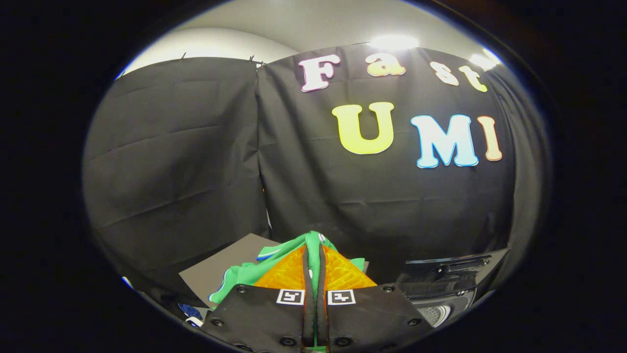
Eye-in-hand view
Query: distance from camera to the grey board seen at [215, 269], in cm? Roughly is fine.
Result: 28
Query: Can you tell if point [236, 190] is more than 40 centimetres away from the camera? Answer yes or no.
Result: yes
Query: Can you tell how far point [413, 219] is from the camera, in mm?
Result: 736
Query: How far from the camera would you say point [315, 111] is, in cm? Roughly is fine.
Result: 84
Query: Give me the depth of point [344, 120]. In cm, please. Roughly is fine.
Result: 81
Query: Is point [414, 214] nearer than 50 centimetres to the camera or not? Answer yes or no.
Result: no
